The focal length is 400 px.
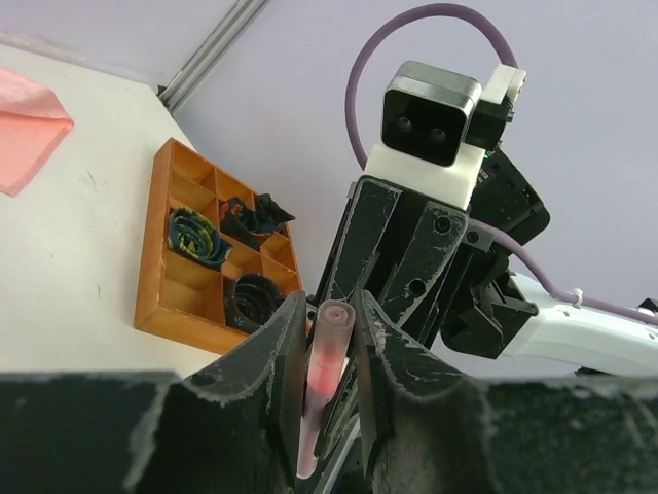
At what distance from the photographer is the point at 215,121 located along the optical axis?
84.7cm

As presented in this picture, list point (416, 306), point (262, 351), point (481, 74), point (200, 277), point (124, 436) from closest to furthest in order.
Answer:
1. point (124, 436)
2. point (262, 351)
3. point (416, 306)
4. point (200, 277)
5. point (481, 74)

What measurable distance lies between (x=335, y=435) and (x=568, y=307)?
26.8cm

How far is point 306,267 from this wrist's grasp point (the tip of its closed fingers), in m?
0.688

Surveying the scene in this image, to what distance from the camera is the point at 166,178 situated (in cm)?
58.4

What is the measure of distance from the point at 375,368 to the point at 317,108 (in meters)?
0.756

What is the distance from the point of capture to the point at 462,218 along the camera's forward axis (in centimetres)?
18.8

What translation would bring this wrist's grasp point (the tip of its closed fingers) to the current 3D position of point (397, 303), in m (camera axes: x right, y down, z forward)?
(0.031, 0.007, 0.034)

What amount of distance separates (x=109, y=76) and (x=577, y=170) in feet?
2.684

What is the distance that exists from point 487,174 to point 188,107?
77.0 centimetres

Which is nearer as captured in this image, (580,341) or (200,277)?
(580,341)

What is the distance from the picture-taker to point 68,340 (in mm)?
380

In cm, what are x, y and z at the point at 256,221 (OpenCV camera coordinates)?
(-13.1, -4.1, 66.9)

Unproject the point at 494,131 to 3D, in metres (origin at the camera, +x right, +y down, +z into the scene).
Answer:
(0.076, -0.055, 0.191)

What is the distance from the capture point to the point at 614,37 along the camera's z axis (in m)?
0.603

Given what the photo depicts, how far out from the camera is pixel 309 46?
2.496 feet

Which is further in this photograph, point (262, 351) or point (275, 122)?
point (275, 122)

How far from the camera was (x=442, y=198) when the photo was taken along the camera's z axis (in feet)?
0.689

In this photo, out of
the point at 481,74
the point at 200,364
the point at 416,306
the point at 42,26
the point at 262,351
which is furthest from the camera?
the point at 481,74

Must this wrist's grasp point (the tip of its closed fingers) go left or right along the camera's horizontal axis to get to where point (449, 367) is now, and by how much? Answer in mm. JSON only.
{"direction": "right", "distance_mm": 26}

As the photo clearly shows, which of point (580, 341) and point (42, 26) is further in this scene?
point (42, 26)

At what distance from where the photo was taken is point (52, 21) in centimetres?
57.4

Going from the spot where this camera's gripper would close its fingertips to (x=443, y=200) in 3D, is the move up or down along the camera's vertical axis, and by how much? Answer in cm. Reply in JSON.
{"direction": "up", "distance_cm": 4.3}

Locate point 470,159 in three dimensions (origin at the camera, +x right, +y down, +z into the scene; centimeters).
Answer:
(7.0, -4.5, 20.7)

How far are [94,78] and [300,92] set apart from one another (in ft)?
1.172

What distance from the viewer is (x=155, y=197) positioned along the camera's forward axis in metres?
0.574

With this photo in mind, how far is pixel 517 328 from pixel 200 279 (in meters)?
0.390
